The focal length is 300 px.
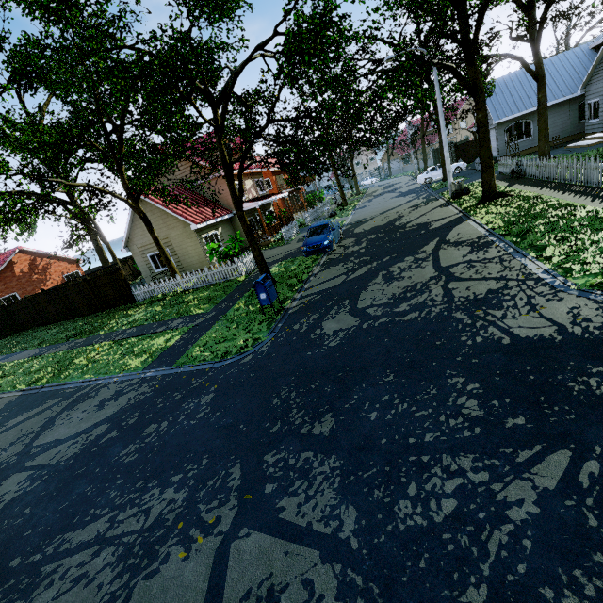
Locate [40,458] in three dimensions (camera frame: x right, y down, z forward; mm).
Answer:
(-5698, 3419, 6570)

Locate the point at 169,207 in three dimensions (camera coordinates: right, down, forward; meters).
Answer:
(-8.75, -6.20, 19.94)

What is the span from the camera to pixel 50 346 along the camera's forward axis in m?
16.2

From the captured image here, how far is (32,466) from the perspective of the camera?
6.36m

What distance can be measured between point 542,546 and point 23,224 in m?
37.9

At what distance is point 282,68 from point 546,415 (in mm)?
8713

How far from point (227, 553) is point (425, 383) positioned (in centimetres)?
359

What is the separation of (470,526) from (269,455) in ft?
8.86

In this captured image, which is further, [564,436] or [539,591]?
[564,436]

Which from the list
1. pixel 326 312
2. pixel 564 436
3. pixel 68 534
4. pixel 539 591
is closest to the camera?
pixel 539 591

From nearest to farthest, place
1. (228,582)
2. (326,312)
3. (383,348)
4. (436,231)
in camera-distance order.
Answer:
(228,582), (383,348), (326,312), (436,231)

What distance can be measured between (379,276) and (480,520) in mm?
7996

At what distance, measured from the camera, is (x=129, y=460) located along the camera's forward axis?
5551 millimetres

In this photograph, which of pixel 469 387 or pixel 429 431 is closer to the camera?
pixel 429 431

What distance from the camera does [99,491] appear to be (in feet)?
16.6

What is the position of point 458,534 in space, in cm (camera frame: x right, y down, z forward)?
(153, 227, 294)

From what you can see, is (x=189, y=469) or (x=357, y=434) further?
(x=189, y=469)

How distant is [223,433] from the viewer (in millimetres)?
5398

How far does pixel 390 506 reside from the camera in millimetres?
3377

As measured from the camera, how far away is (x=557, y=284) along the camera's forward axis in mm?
6422

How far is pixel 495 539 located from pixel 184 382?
6878 mm

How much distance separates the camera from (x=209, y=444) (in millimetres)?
5266

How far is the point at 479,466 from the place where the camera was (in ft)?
11.4
